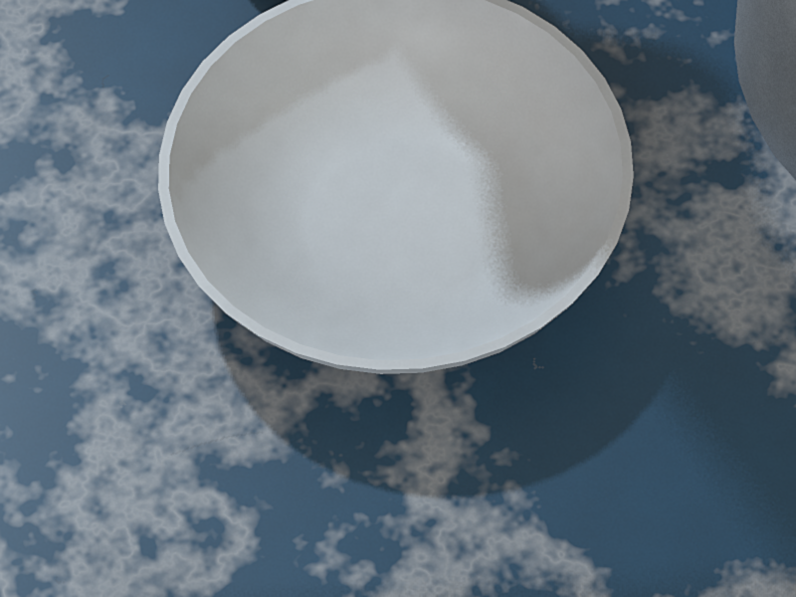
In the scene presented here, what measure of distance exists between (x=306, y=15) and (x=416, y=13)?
3.3 centimetres

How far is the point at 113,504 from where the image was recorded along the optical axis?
32.51 inches

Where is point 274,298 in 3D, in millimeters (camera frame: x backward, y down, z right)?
(-850, 0, -35)

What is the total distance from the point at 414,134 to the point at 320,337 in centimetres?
8.0

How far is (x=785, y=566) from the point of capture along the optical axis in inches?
31.96

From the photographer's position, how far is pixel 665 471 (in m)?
0.828

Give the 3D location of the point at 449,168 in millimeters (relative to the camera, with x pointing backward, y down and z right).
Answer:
(-879, -38, 15)

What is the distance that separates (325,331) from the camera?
84.4cm

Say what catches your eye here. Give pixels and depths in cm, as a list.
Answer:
- bowl (395, 179): 87.7 cm

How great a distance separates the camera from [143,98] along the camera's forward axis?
2.952 ft

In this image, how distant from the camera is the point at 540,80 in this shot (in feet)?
2.873

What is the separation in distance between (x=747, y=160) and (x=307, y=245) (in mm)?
134

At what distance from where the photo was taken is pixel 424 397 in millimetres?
842

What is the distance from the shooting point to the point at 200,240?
0.847m

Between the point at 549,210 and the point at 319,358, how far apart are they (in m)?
0.095

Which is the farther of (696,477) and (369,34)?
(369,34)

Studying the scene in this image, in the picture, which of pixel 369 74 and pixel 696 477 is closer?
pixel 696 477
